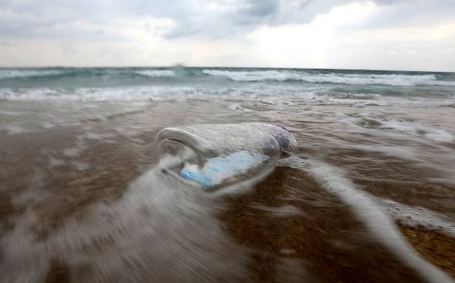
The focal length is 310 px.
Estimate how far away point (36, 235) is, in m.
0.302
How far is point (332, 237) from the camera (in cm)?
30.2
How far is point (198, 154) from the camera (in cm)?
36.4
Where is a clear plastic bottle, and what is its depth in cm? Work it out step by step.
Position in the image: (221, 152)
Endpoints: (158, 156), (296, 145)
Size in pixels = √((296 − 158)² + (156 − 145)²) = 138 px
Actual size ≈ 17.0 cm
Distance = focal length × actual size ÷ size in pixels = 310 × 17.0 ÷ 138 = 38.2 cm
